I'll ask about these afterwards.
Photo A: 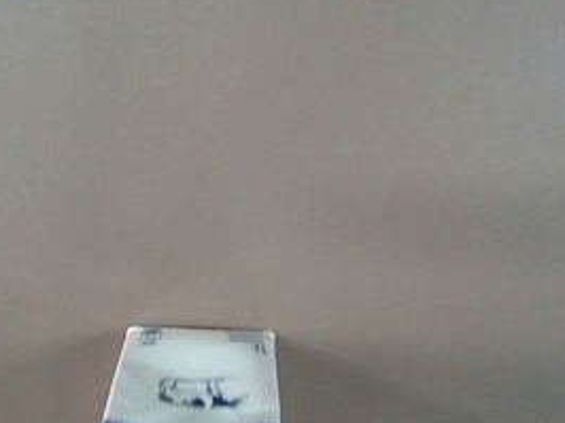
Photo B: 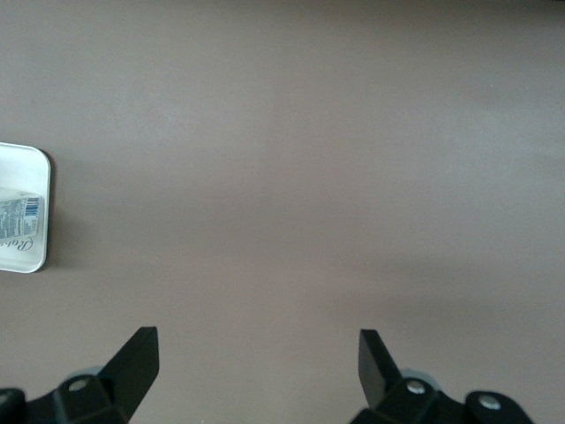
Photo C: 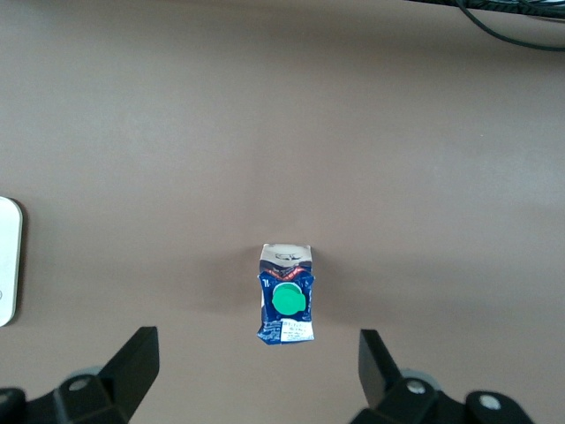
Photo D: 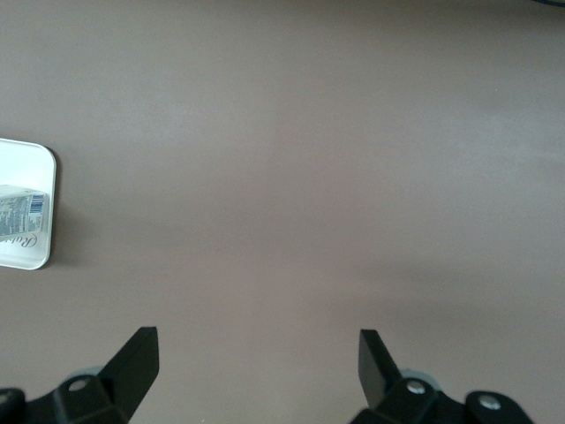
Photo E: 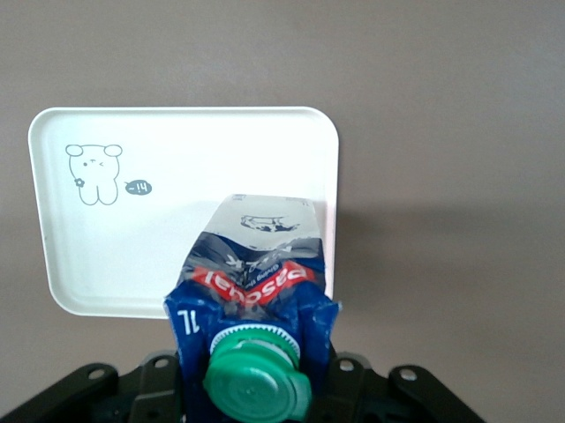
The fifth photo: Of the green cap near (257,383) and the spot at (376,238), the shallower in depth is the green cap near (257,383).
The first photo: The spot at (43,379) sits 416 mm from the camera.
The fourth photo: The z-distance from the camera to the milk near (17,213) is 544 mm.
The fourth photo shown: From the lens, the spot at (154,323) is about 618 mm away.
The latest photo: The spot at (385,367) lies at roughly 379 mm from the camera.
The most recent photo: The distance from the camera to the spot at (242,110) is 330 mm.
